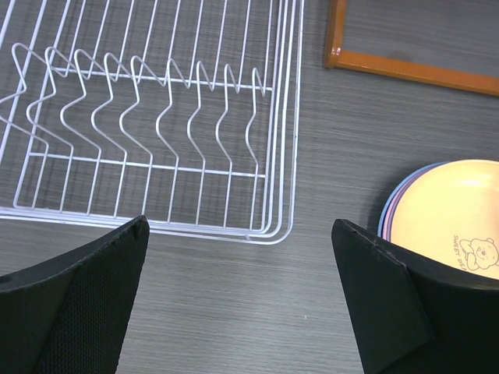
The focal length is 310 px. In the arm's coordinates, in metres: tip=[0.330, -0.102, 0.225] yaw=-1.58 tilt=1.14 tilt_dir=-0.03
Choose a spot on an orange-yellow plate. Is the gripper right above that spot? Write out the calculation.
Orange-yellow plate: at (446, 217)
Spot straight below the gripper: (236, 251)
Gap right in the picture ~ 0.245 m
Gap up in the picture ~ 0.036 m
Picture right, in the arm's axes = (cos(yaw), sin(yaw)) = (cos(-1.58), sin(-1.58)) = (-0.009, -1.000)
Picture up, in the arm's axes = (-sin(yaw), cos(yaw)) = (1.000, -0.009)
Move = gap right * picture right + gap up * picture up = 0.245 * (-0.009, -1.000) + 0.036 * (1.000, -0.009) = (0.034, -0.245) m
Goal = tip + move = (0.330, -0.102) + (0.034, -0.245) = (0.364, -0.347) m
Length of the move = sqrt(0.034**2 + (-0.245)**2) = 0.247 m
Lined up (within 0.02 m)? 0.247 >= 0.02, so no
